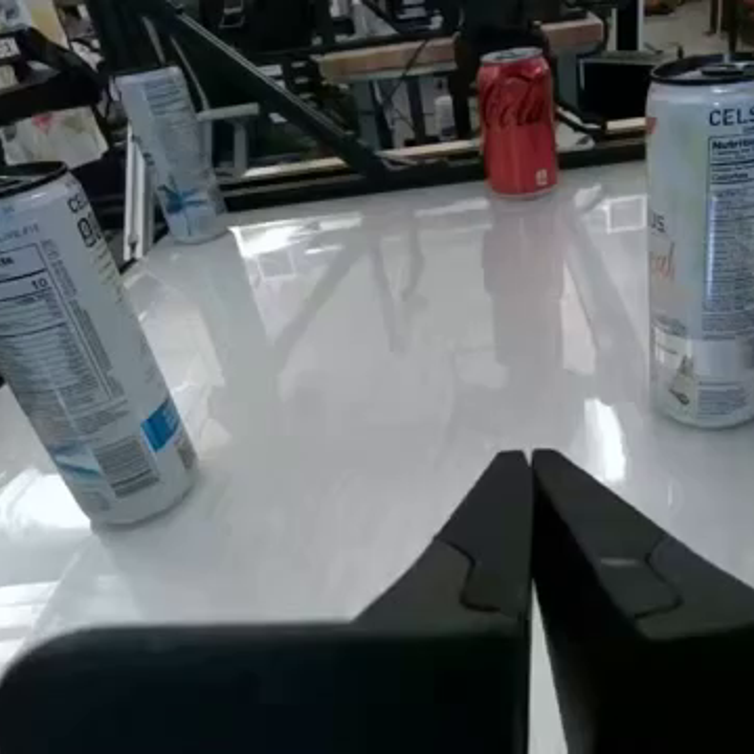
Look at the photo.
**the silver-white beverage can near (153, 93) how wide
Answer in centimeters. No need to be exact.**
5 centimeters

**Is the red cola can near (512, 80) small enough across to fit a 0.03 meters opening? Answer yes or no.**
No

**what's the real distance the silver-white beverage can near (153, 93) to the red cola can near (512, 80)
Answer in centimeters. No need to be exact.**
31 centimeters

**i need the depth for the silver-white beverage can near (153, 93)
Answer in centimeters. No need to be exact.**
59 centimeters

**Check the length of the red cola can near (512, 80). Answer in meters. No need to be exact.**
0.13 meters

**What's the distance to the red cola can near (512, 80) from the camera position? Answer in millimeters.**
592 millimeters

